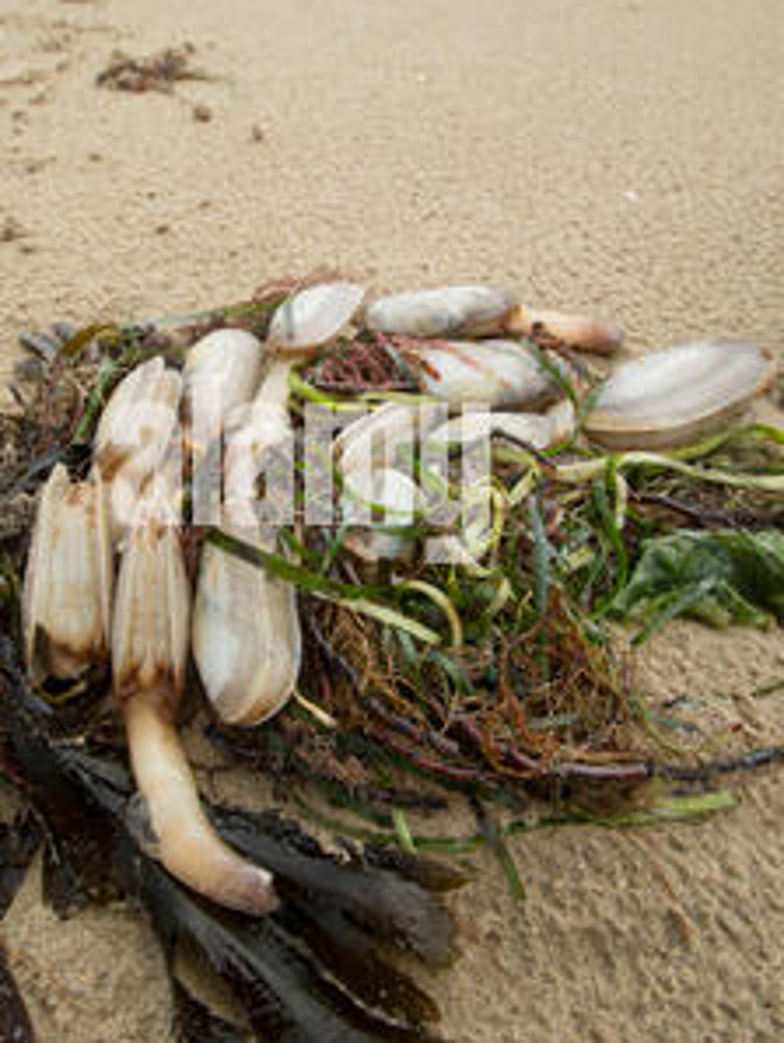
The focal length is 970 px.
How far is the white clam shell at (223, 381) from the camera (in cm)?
59.9
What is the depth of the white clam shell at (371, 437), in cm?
54.6
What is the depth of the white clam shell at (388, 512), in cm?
49.5
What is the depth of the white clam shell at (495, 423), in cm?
58.0
